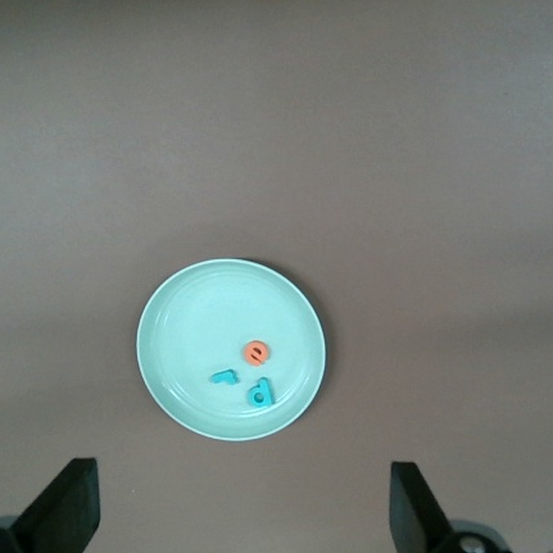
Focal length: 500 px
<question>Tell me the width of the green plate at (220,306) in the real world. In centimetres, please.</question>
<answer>The physical width of the green plate at (220,306) comes out to 19.8 cm.</answer>
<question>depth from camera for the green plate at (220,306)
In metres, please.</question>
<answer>The green plate at (220,306) sits 0.527 m from the camera.</answer>
